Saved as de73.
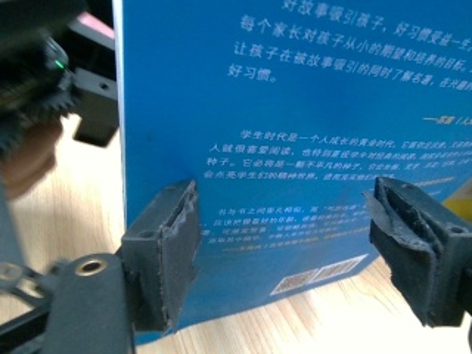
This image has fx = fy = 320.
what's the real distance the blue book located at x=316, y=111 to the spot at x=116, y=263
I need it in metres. 0.072m
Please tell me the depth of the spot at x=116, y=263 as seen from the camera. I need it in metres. 0.066m
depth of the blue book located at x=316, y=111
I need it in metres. 0.101m
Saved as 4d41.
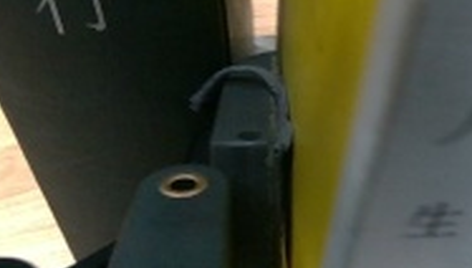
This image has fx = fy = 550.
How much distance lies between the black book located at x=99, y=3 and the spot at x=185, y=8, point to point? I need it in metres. 0.012m
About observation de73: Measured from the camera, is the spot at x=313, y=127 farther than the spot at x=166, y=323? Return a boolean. True
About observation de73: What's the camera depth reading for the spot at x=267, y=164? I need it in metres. 0.114m
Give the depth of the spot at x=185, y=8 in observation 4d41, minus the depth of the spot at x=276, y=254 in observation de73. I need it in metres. -0.087m
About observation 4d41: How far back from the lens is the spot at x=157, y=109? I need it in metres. 0.086m
